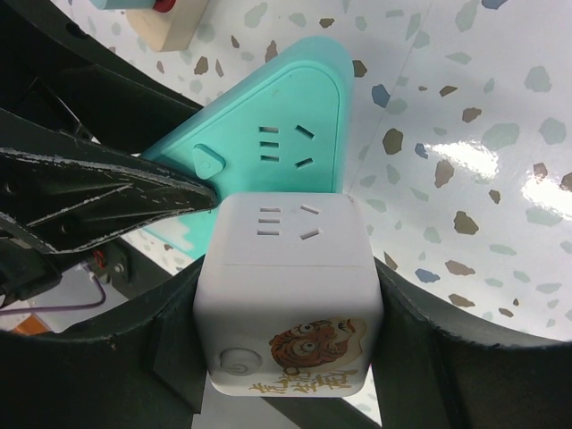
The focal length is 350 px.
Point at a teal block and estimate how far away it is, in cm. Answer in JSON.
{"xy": [273, 136], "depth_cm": 13.9}
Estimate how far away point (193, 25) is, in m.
0.283
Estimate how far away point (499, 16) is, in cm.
18.8
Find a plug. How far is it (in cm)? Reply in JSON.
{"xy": [289, 310], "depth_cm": 9.8}
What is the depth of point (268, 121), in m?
0.135
